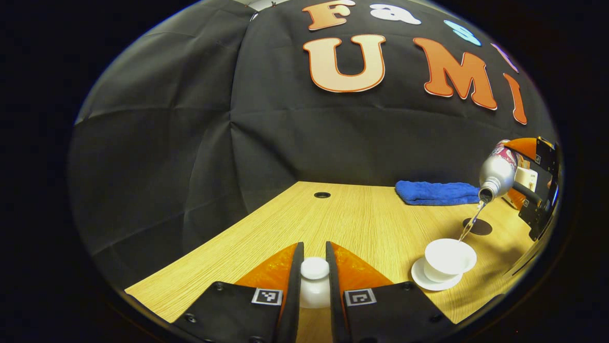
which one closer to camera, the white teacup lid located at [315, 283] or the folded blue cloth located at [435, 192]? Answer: The white teacup lid.
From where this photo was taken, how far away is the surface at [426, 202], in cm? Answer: ~38.4 cm.
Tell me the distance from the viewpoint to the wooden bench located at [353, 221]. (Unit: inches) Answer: ~14.2 in.
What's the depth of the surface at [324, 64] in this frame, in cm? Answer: ~52.2 cm.
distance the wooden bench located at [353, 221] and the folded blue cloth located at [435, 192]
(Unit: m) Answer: ~0.327 m.
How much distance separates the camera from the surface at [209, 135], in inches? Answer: ~20.6 in.
